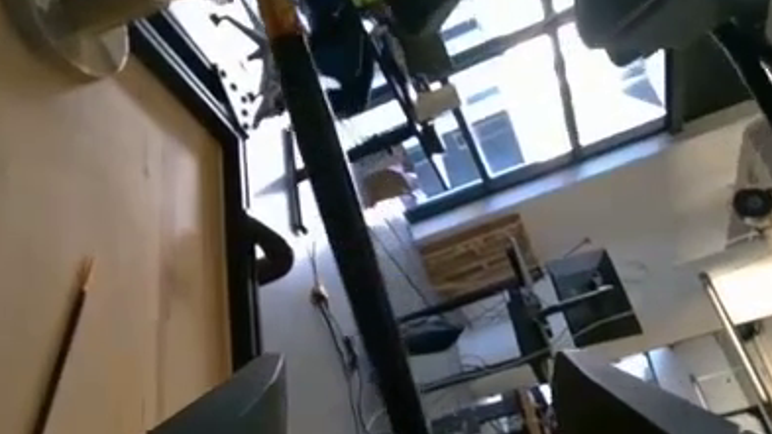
Q1. Could you work out how far sideways the hand needs to shift to line up with the thin paintbrush seen at <87, 266> in cm?
A1. left 19.1

Q2. how far do the fingers have to go forward to get to the thin paintbrush seen at <87, 266>
I need it in cm. Just the number.
A2. 27.7

